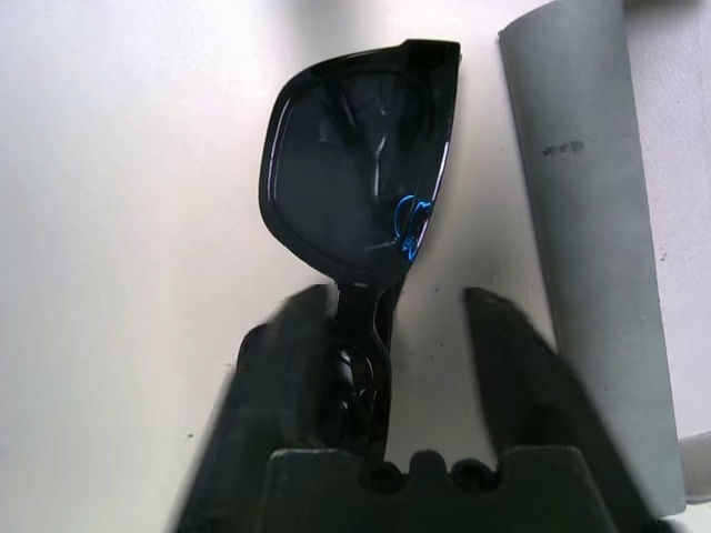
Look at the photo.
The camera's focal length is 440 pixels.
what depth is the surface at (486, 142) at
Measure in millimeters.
About 135 mm
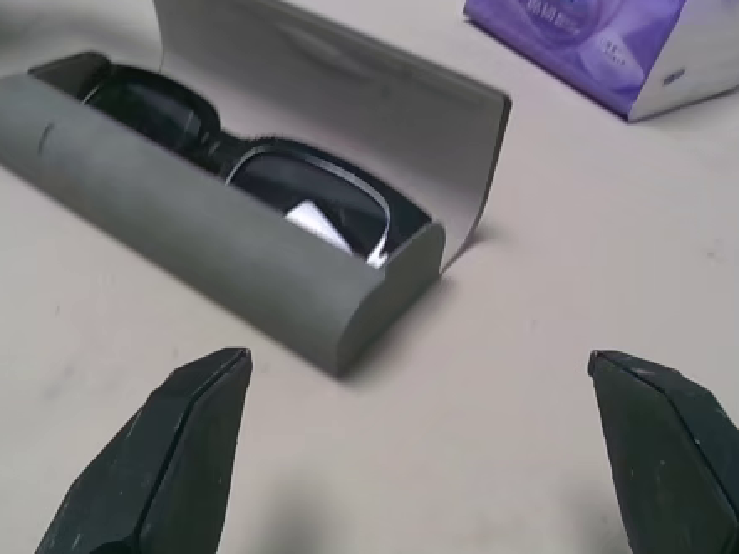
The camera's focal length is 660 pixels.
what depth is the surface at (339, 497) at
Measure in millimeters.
About 153 mm
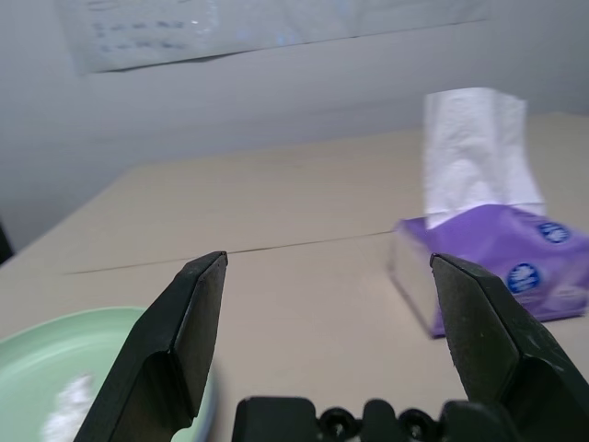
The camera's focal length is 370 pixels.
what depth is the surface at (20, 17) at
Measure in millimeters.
About 1128 mm
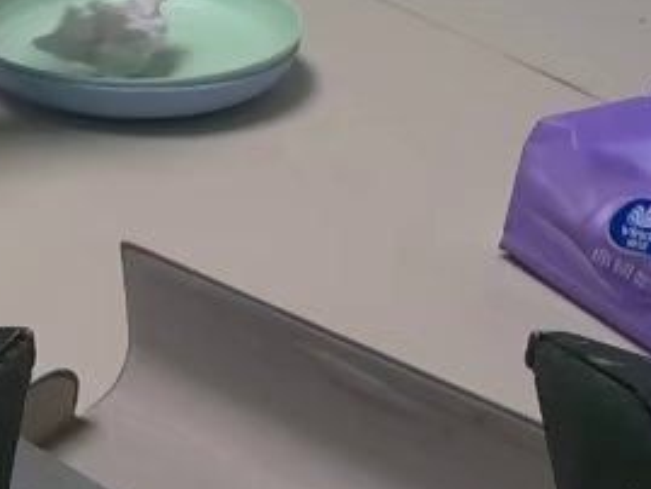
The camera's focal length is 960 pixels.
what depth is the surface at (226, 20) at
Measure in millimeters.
About 607 mm
